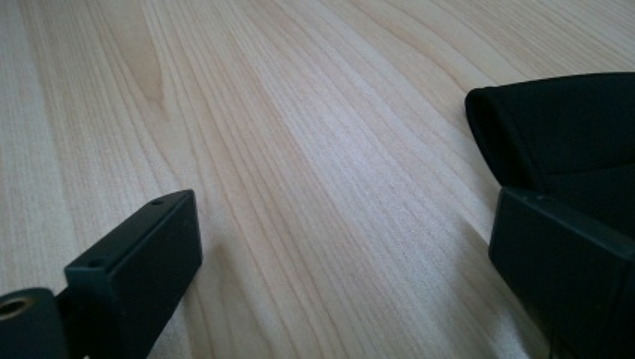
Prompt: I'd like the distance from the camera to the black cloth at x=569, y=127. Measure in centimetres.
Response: 10.3 centimetres

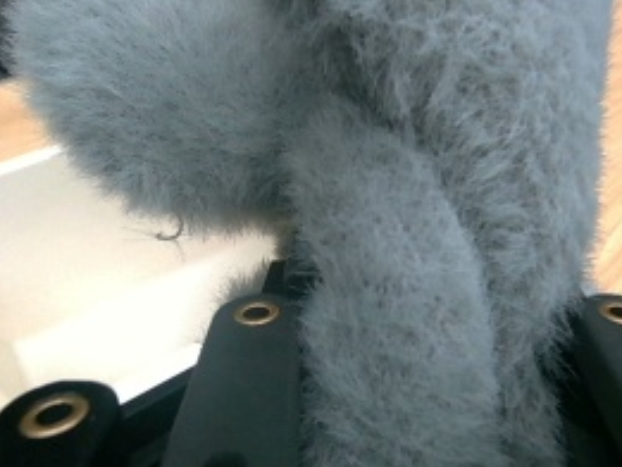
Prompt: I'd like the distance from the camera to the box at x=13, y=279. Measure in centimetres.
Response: 29.9 centimetres

